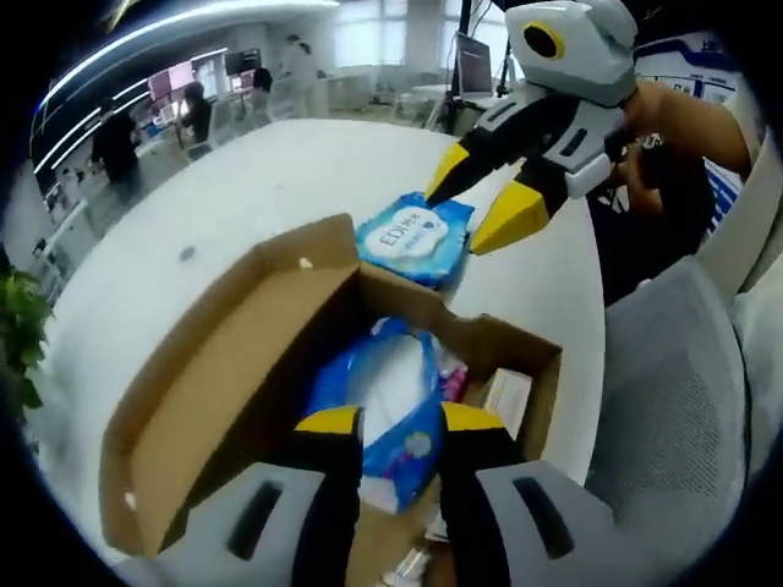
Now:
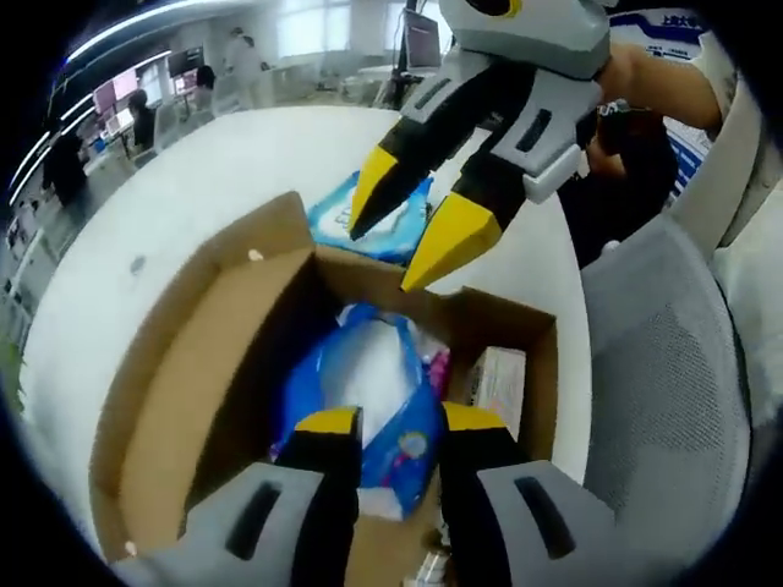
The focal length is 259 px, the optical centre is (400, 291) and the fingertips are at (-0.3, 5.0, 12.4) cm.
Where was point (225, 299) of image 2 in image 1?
[272, 298]
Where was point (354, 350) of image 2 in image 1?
[381, 358]
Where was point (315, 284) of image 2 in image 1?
[355, 296]
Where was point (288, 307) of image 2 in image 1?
[328, 314]
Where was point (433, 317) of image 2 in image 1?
[454, 337]
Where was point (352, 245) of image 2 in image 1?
[393, 264]
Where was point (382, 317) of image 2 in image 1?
[411, 332]
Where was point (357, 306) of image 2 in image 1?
[390, 319]
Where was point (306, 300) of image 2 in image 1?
[346, 308]
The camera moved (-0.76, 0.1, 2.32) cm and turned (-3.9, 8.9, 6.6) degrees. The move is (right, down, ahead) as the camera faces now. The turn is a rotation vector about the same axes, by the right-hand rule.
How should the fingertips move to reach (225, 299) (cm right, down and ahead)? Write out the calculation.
In image 1: (272, 298)
Lens distortion: too large to triangulate
Estimated depth ≈ 16.5 cm
Right of the camera ≈ -13.3 cm
Down from the camera ≈ 0.6 cm
From the fingertips = (right, down, depth) - fingertips = (-13.3, 0.6, 16.5) - (-0.3, 5.0, 12.4) = (-13.0, -4.4, 4.1) cm
Would closing now pinch that exact spot? no
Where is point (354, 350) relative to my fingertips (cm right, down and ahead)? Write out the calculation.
In image 1: (381, 358)
Lens distortion: small
Corrected for the turn = (381, 358) rotated by (3.9, -8.9, -6.6) degrees = (347, 345)
Parallax in x = 347 - 354 = -7 px, too small to triangulate
Estimated depth ≈ 15.0 cm
Right of the camera ≈ -2.8 cm
Down from the camera ≈ 3.5 cm
From the fingertips = (right, down, depth) - fingertips = (-2.8, 3.5, 15.0) - (-0.3, 5.0, 12.4) = (-2.5, -1.5, 2.6) cm
Would closing now pinch that exact spot? no
